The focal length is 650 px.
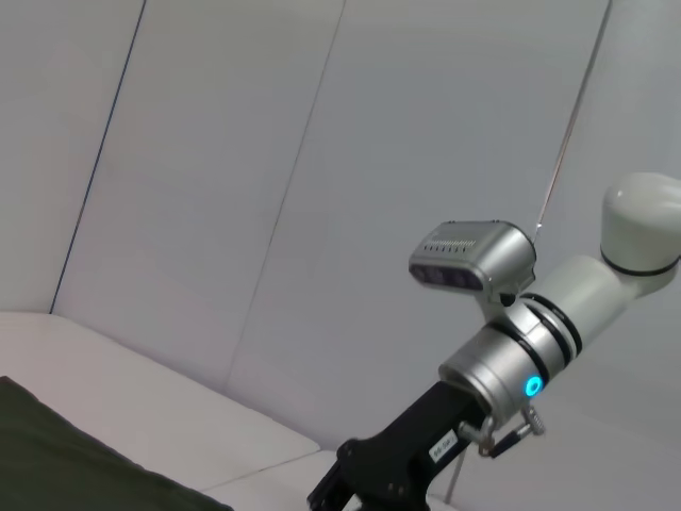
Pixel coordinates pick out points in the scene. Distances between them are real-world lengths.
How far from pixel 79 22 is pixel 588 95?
0.75 m

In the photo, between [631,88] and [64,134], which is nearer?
[631,88]

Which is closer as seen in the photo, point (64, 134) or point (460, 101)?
point (460, 101)

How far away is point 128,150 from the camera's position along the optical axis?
1089 millimetres

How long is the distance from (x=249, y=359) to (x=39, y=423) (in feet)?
1.11

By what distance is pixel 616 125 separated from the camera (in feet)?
2.52

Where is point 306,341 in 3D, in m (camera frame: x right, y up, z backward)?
(-0.037, -0.117, -0.923)

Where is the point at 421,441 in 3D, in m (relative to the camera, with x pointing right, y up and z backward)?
(0.061, -0.126, -0.449)

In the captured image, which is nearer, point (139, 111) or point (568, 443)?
point (568, 443)

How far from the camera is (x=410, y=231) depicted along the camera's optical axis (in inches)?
34.12

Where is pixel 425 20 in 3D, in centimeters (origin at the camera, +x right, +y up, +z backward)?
(12.4, 32.3, -88.3)

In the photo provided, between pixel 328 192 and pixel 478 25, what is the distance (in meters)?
0.30

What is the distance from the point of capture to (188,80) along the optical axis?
1045 millimetres

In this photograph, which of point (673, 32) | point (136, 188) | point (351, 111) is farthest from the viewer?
point (136, 188)

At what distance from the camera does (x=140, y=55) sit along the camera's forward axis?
3.576 ft

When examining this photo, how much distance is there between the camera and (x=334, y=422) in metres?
0.90

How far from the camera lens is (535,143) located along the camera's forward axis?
0.81 metres

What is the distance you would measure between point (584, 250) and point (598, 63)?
8.89 inches

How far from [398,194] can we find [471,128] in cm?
12.7

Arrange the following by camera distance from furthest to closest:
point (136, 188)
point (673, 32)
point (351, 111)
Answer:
point (136, 188), point (351, 111), point (673, 32)

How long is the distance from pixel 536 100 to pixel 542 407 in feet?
1.23

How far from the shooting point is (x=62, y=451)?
2.065 ft

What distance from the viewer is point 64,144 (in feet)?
3.43
